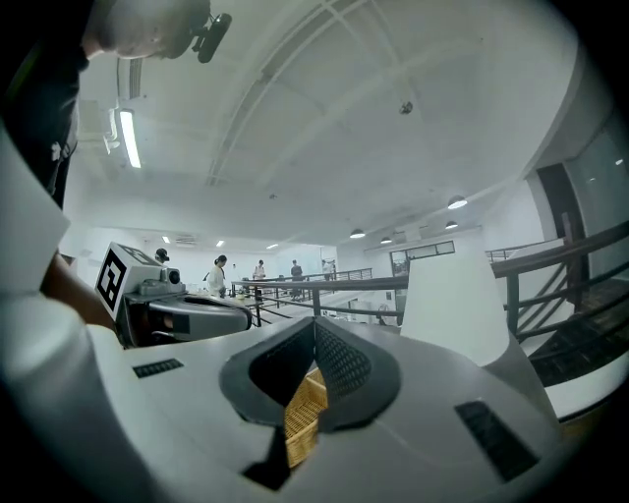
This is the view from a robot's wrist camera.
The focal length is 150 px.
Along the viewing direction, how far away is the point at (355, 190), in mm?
The point at (355, 190) sits about 4291 mm away.
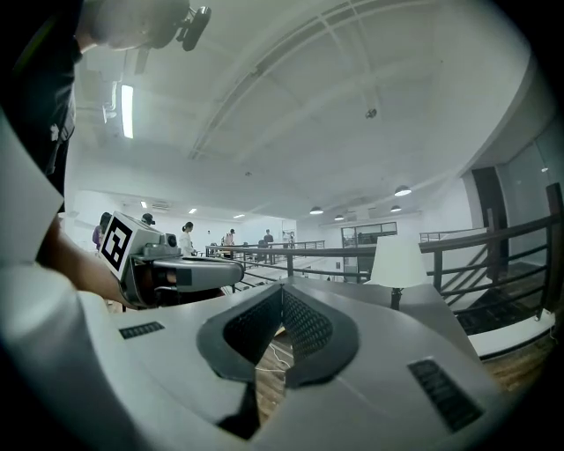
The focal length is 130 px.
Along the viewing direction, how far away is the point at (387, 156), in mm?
The point at (387, 156) sits about 3315 mm away.
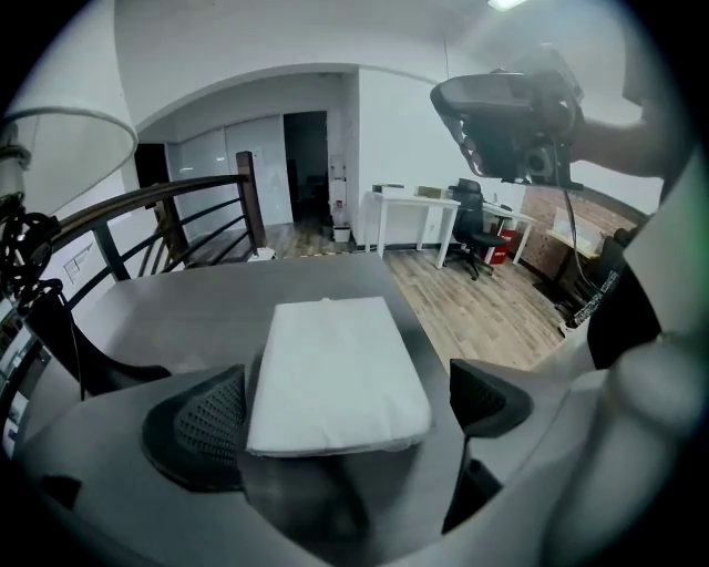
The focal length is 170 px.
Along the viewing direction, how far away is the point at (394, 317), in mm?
The point at (394, 317) sits about 193 mm away.
